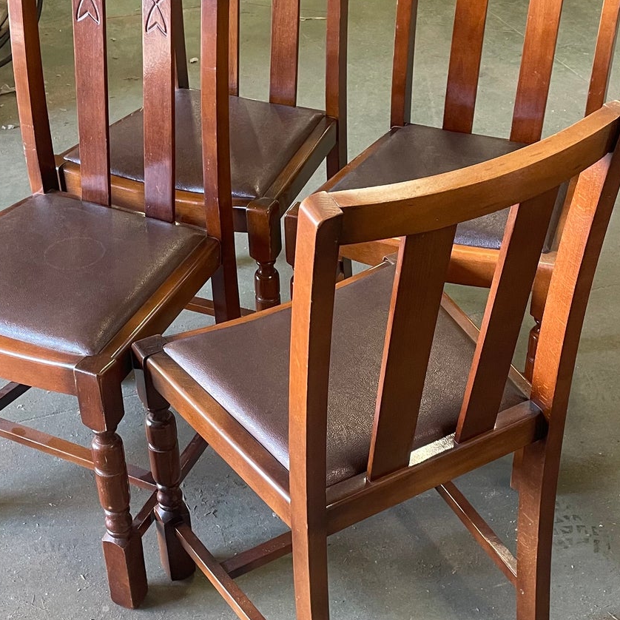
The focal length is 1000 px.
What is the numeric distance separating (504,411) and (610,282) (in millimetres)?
1195

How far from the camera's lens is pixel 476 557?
1.75 m

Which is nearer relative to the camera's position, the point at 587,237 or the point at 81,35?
the point at 587,237

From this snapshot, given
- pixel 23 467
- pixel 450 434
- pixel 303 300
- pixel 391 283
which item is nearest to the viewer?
pixel 303 300

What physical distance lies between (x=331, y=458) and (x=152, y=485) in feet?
1.60

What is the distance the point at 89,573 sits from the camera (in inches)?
68.0

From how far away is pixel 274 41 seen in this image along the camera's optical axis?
2113 mm

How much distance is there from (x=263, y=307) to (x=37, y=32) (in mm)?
657

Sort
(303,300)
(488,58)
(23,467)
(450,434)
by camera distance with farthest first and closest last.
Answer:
(488,58), (23,467), (450,434), (303,300)

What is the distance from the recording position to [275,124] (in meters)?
2.06

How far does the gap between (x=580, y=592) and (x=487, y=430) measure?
527 millimetres

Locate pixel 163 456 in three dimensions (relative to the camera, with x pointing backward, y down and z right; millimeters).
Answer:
(-1545, 227, -226)

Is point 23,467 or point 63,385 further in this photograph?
point 23,467

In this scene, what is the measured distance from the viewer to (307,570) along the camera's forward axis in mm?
1244

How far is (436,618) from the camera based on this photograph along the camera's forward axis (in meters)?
1.65

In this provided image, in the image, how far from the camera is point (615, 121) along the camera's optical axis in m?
1.10

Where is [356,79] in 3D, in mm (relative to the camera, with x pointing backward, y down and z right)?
(-3387, -773, 158)

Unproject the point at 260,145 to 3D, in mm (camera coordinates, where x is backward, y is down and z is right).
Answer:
(-1990, -325, -97)

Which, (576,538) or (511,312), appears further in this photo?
(576,538)

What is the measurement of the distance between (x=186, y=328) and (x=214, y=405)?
99 centimetres

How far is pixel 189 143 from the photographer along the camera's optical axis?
1.98 m

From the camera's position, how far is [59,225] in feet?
5.56

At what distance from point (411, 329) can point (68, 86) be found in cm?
259
